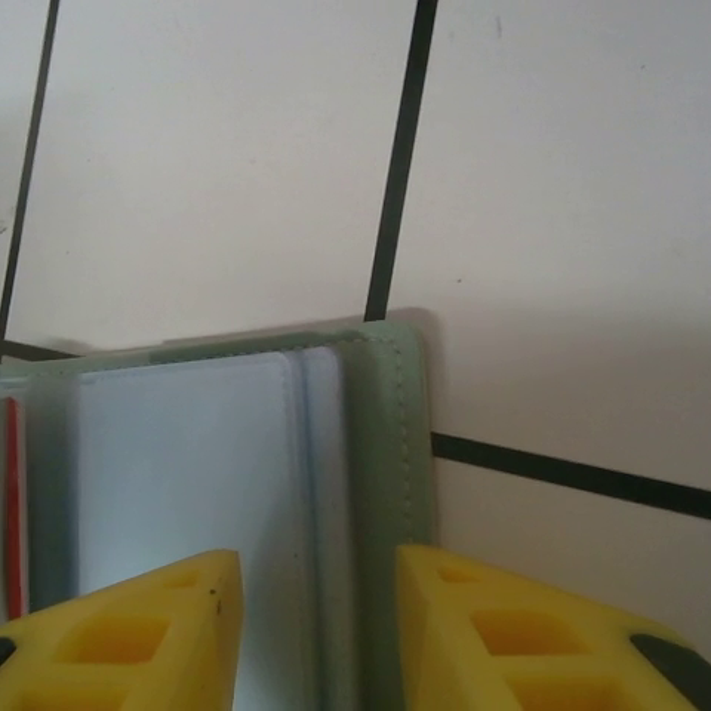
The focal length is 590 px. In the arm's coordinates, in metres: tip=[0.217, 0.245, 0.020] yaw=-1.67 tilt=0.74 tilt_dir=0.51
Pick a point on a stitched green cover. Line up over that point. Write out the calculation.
Stitched green cover: pixel (388, 428)
Spot straight below the gripper: (329, 571)
Error right in the image ≈ 0.010 m
Error up in the image ≈ 0.023 m
Image right, in the arm's axes = (cos(yaw), sin(yaw)) = (cos(-1.67), sin(-1.67)) = (-0.099, -0.995)
Image up, in the arm's axes = (-sin(yaw), cos(yaw)) = (0.995, -0.099)
Move = error right × image right + error up × image up = 0.010 × (-0.099, -0.995) + 0.023 × (0.995, -0.099) = (0.022, -0.012) m
Target = tip + move = (0.217, 0.245) + (0.022, -0.012) = (0.239, 0.233) m
Length of the move = √(0.022² + (-0.012)²) = 0.025 m
Lined up before moving (within 0.02 m)? 0.025 ≥ 0.02, so no
